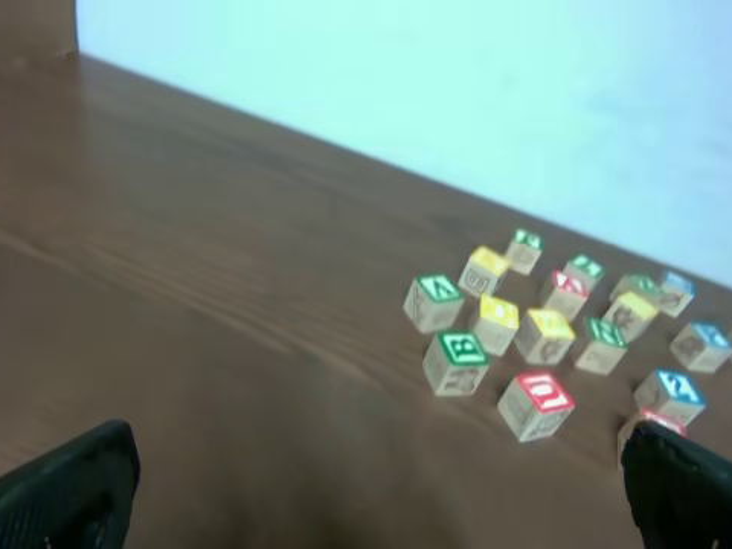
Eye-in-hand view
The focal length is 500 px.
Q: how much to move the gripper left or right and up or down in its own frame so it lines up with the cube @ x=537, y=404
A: right 9.8 cm, then down 13.1 cm
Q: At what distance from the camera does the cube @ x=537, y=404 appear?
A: approx. 30.0 cm
